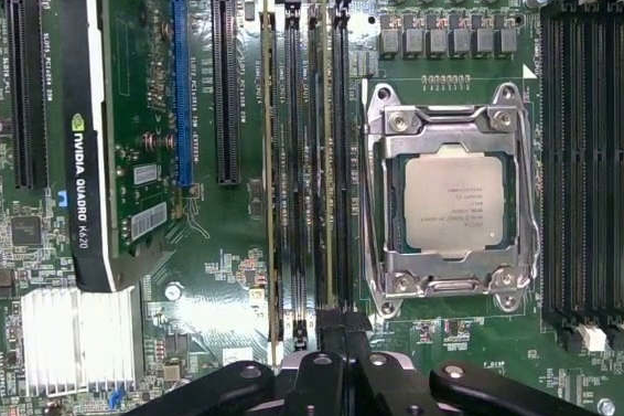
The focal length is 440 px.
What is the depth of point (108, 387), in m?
0.183
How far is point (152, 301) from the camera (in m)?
0.188
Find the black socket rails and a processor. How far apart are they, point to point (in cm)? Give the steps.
Black socket rails: at (292, 168), depth ≈ 18.8 cm
Processor: at (452, 201), depth ≈ 18.7 cm
Gap in the image plane ≈ 7.0 cm
Depth gap = 18.8 - 18.7 = 0.1 cm
Distance = √(gap in the image plane² + depth gap²) = √(7.0² + 0.1²) = 7.0 cm
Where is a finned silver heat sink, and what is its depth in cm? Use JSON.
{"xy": [78, 339], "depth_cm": 17.7}
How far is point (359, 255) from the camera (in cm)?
19.1
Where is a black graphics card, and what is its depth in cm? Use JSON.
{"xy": [85, 114], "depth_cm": 11.7}
